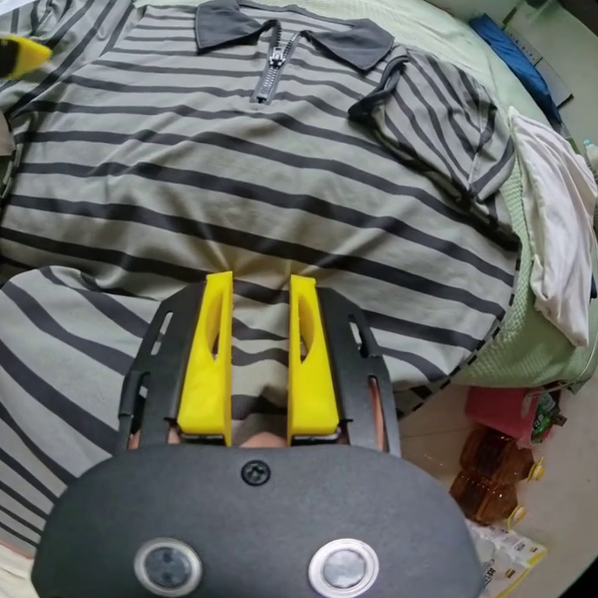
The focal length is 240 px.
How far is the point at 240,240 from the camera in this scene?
0.17 meters

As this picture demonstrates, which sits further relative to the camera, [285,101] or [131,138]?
[285,101]

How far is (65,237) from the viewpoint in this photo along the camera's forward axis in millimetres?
145

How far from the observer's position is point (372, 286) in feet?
0.62

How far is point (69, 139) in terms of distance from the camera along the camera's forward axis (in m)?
0.14

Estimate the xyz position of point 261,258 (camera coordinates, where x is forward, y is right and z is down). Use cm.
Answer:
(17.9, -2.7, -3.0)

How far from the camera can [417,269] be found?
0.19 metres

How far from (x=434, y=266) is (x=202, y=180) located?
20.4 cm

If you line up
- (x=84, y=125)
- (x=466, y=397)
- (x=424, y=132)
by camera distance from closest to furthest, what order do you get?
(x=84, y=125)
(x=424, y=132)
(x=466, y=397)

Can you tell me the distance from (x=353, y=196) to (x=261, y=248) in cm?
8.6

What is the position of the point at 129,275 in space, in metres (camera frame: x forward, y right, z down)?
(0.162, -0.134, -0.017)

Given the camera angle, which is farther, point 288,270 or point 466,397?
point 466,397

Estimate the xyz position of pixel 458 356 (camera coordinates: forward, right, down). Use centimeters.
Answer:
(20.4, 15.3, 5.5)

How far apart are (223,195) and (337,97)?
0.552ft

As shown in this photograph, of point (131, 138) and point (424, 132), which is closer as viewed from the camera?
point (131, 138)

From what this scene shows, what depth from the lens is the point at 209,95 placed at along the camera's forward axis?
0.18 m

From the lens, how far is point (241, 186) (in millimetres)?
171

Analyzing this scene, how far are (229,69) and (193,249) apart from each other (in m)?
0.21

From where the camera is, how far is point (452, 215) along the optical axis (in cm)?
20.1

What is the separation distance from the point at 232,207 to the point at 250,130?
0.08 meters

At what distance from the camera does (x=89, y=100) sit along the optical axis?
145 millimetres

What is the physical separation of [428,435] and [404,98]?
1.00 m

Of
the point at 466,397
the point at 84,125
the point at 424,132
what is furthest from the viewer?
the point at 466,397
